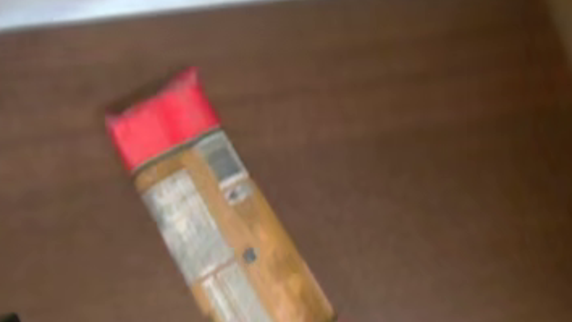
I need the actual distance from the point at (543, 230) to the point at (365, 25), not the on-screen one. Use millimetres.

253 millimetres

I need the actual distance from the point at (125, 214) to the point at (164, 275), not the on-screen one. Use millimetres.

60 millimetres

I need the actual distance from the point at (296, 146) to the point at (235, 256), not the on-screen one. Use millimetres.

116 millimetres

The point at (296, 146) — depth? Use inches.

18.4 inches

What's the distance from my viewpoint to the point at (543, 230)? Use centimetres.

46.4 centimetres

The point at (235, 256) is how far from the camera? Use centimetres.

40.5 centimetres

